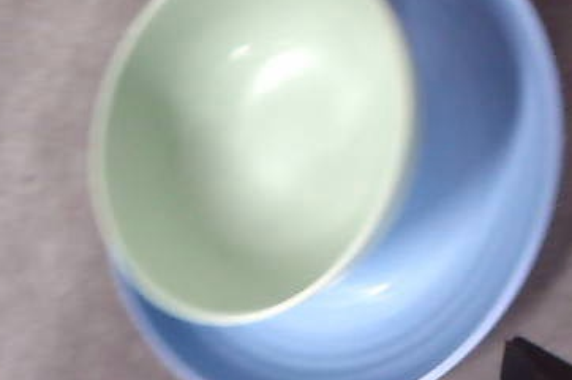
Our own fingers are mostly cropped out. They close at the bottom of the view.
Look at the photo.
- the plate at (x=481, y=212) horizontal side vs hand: right
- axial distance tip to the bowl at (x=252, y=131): 19.7 cm
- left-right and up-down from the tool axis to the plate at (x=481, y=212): right: 8.7 cm, down: 2.8 cm
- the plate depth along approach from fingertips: 13.4 cm
